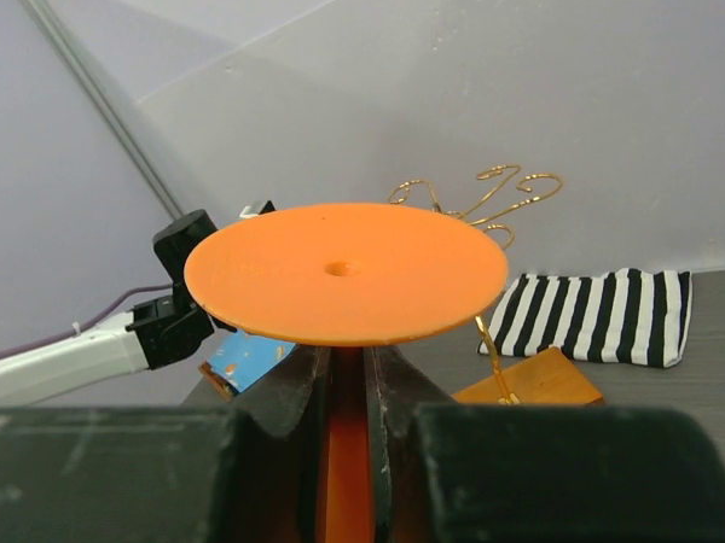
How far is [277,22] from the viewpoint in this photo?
2.617ft

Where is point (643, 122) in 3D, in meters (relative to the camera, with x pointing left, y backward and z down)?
(-0.402, -0.679, -0.213)

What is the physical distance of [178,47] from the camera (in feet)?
2.950

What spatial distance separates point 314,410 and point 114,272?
1.094 meters

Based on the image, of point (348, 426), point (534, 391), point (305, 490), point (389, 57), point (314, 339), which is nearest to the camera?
point (305, 490)

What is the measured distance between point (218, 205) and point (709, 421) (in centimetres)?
99.4

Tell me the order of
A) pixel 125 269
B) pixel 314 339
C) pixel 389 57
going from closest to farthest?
pixel 314 339 < pixel 389 57 < pixel 125 269

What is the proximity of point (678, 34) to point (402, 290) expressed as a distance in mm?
709

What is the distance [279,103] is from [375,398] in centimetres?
88.8

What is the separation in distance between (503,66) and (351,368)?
2.338ft

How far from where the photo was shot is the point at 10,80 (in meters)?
0.906

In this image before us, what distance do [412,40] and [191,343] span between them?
0.555 metres

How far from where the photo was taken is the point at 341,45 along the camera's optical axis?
78.0 centimetres

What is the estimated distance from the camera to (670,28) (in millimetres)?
604

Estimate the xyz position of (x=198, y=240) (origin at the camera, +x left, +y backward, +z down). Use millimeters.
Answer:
(176, -505, -33)

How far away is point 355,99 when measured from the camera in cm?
82.7

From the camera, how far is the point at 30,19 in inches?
37.32

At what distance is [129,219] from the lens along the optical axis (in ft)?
3.536

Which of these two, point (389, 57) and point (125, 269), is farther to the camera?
point (125, 269)

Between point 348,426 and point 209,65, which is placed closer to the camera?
point 348,426

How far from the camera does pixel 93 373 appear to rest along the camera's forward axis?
499 mm

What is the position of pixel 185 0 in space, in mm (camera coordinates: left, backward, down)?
(316, -836, -484)

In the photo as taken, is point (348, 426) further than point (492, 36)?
No
